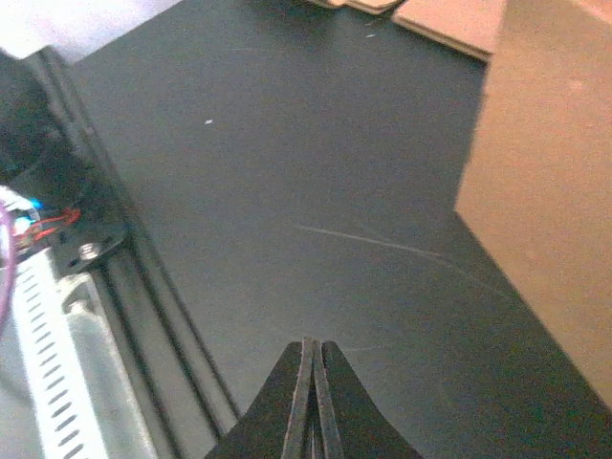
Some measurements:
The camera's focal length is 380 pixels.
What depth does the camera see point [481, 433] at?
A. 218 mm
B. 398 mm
A.
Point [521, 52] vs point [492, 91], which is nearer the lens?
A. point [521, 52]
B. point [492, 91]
A.
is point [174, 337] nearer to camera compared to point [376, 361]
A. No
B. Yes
A.
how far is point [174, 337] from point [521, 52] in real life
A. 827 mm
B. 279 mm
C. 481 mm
B.
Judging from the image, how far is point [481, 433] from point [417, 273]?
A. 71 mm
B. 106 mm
B.
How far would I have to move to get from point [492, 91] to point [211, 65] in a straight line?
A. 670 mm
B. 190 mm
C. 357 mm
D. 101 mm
C.
